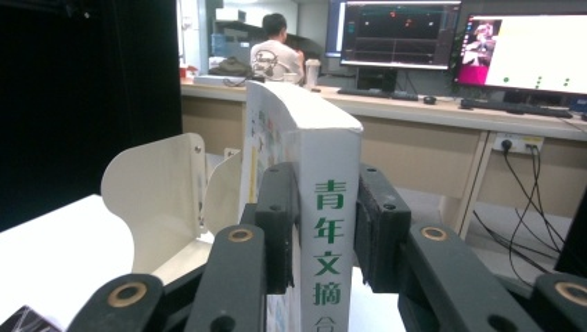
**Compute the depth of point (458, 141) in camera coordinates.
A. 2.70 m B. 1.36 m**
B

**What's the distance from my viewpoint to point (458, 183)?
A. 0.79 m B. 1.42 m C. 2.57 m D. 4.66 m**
B

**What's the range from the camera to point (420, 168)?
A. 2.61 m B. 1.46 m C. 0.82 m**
B

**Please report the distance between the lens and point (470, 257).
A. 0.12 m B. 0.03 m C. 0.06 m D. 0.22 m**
C

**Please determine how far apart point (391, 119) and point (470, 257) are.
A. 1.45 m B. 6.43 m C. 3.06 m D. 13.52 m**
A

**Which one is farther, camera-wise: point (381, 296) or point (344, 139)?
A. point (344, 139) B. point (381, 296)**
B

